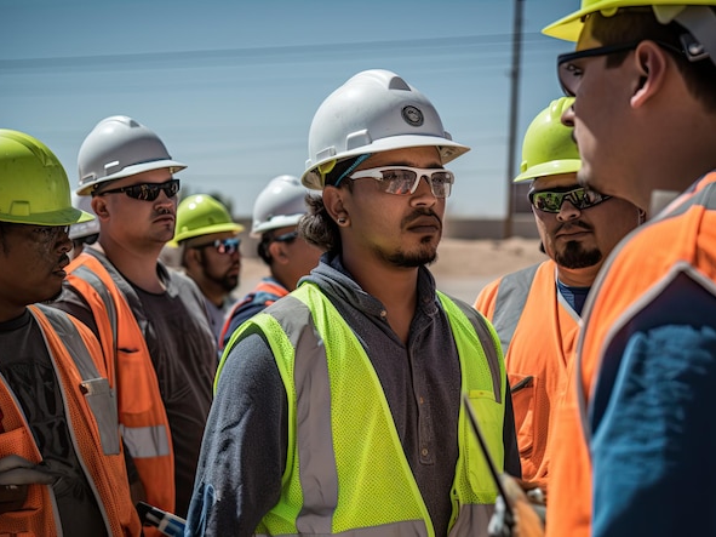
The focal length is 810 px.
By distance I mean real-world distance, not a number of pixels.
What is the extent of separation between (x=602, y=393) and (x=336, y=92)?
2208 mm

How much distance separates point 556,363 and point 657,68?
7.51 feet

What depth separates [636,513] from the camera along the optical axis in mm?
1210

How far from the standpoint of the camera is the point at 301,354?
2.55m

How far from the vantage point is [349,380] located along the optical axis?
2590 millimetres

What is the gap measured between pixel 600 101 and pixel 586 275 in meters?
2.38

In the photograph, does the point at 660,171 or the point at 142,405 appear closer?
the point at 660,171

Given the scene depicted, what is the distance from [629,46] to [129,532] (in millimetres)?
2868

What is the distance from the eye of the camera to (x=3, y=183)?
3.38 meters

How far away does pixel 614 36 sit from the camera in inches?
62.1

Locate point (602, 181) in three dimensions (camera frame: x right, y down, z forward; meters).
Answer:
(0.49, -0.17, 1.62)

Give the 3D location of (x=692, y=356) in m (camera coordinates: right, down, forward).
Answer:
(0.50, 0.13, 1.21)

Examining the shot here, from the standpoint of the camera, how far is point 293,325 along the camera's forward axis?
260cm

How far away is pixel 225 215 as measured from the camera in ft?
26.9

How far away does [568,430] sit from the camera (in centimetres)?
137

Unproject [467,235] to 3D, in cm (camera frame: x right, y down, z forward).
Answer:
(543, -163, 4022)

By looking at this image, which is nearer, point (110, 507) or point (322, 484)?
point (322, 484)

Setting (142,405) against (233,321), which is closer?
(142,405)

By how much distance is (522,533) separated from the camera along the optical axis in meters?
1.51

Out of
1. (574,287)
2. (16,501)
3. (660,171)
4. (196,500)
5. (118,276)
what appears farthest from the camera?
(118,276)

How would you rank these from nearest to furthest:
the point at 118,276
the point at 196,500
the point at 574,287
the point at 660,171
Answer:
the point at 660,171 → the point at 196,500 → the point at 574,287 → the point at 118,276

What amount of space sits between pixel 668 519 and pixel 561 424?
0.25 meters

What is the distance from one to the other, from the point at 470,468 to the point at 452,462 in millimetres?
66
